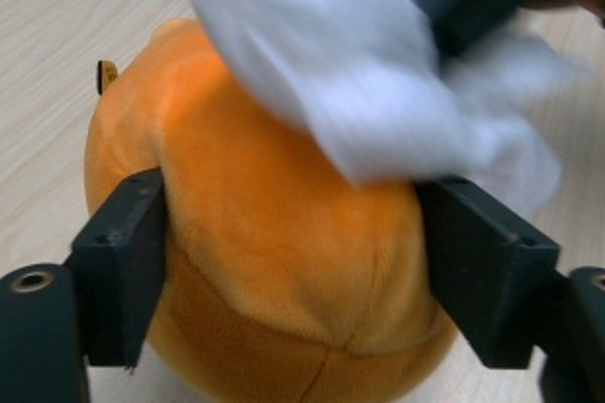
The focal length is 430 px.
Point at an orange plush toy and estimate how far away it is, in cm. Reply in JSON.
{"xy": [302, 319], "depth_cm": 7.3}
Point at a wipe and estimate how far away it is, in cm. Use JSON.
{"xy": [316, 24], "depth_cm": 6.9}
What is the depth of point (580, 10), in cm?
28.9
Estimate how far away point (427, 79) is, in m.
0.08
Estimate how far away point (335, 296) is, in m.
0.07
